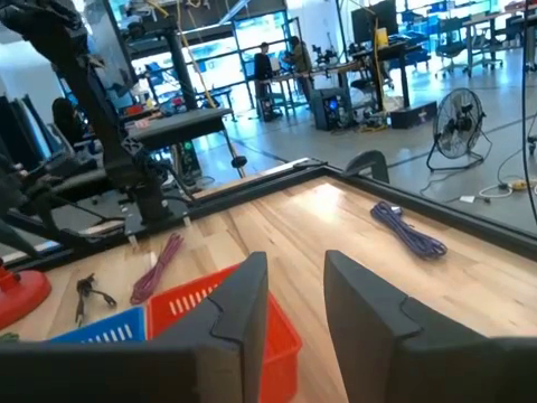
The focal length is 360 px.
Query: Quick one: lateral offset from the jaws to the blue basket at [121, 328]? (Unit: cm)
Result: left: 14.9
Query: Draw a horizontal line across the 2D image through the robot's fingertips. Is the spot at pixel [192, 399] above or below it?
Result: below
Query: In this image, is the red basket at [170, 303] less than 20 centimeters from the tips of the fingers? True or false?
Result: false
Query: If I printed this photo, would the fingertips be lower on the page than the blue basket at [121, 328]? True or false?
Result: false
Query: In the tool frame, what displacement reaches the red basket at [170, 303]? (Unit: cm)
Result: left: 10.7, then down: 17.3, then forward: 22.0
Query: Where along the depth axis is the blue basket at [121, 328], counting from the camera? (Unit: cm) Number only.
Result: 35.3
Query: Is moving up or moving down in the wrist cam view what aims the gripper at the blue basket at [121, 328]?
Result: down
